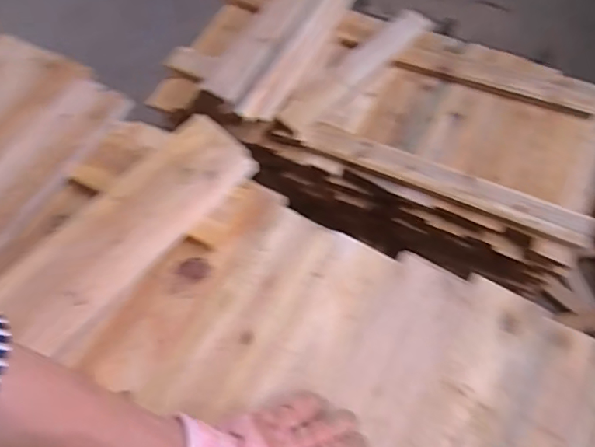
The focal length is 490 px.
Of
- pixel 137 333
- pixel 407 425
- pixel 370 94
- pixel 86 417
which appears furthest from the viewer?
pixel 370 94

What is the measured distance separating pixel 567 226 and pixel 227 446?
2.728ft

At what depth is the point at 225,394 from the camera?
1.637 feet

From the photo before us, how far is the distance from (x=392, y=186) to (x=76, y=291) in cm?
72.8

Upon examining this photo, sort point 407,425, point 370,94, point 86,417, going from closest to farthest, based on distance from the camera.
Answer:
point 86,417, point 407,425, point 370,94

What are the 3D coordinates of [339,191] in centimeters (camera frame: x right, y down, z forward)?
(9.8, -7.4, 112.2)

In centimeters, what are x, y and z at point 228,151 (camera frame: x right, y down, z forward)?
(-8.3, -8.6, 57.9)

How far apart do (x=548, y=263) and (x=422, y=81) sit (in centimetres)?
50.4

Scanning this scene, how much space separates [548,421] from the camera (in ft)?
1.60

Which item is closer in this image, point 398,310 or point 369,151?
point 398,310

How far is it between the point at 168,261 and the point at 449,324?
32.2cm

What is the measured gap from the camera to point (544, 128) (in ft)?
3.64

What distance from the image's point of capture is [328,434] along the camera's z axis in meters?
0.47

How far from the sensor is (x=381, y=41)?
3.872 feet

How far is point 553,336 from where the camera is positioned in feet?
1.72

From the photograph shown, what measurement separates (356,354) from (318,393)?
0.187 ft

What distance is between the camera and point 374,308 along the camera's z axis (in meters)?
0.54

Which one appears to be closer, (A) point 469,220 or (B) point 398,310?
(B) point 398,310

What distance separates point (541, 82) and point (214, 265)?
97.5 cm

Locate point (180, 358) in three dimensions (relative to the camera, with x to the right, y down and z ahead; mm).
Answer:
(-125, 144, 520)

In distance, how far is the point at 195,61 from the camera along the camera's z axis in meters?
1.19

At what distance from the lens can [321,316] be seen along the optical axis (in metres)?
0.54

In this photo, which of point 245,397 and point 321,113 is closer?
point 245,397
